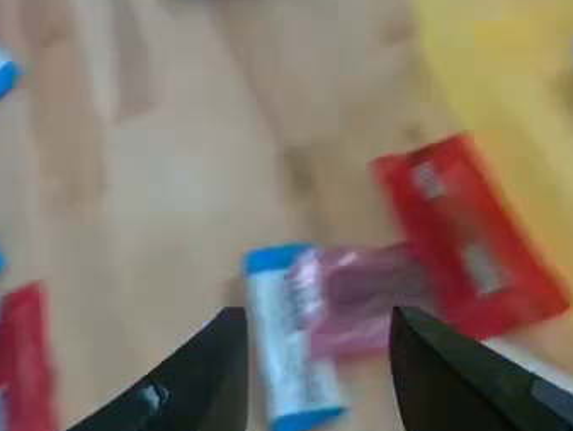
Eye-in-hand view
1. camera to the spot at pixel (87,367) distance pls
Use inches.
10.6
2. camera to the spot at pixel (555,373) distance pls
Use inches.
8.9
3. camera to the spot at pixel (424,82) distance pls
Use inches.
12.7
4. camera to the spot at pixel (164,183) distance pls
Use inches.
12.5
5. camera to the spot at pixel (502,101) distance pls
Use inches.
12.1
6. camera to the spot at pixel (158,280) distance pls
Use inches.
11.3
